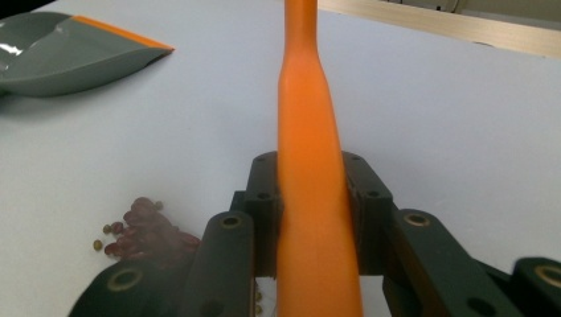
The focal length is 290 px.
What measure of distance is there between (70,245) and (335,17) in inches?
12.74

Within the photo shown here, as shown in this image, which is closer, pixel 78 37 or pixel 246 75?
pixel 246 75

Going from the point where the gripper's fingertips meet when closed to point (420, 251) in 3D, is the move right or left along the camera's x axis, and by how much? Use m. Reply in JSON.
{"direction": "right", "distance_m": 0.019}

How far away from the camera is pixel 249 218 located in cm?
7.1

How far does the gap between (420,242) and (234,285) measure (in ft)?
0.13

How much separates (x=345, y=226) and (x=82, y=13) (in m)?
0.47

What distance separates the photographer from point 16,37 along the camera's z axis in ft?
1.06

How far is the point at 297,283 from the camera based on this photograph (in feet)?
0.23

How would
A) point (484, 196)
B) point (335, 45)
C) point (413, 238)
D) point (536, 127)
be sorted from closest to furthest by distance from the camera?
point (413, 238)
point (484, 196)
point (536, 127)
point (335, 45)

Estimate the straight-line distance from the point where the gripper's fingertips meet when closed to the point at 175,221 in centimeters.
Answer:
10.2

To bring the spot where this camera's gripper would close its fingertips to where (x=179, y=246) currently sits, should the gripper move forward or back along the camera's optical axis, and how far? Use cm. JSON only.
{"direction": "forward", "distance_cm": 5.1}

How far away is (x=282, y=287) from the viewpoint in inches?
2.89

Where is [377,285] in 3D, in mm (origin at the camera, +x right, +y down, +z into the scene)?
(48, 63, 139)

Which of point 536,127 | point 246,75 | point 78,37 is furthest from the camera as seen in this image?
point 78,37

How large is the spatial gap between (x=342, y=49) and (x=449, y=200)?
179 millimetres

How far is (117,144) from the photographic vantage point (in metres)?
0.22

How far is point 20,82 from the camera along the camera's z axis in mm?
238

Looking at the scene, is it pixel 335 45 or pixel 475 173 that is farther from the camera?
pixel 335 45

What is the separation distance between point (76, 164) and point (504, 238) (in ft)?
0.93

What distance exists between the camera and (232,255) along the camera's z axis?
0.06m

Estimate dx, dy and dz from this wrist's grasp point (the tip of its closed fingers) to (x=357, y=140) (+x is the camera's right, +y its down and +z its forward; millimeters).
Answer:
(48, -19, 96)

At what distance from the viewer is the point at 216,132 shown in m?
0.22

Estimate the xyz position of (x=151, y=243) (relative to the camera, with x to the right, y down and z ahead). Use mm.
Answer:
(-74, 50, 165)

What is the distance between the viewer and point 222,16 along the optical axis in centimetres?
35.0

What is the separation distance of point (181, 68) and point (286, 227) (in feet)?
0.83

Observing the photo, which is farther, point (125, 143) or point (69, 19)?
point (69, 19)

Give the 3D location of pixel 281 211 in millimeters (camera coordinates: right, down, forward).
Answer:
(0, 15, 82)
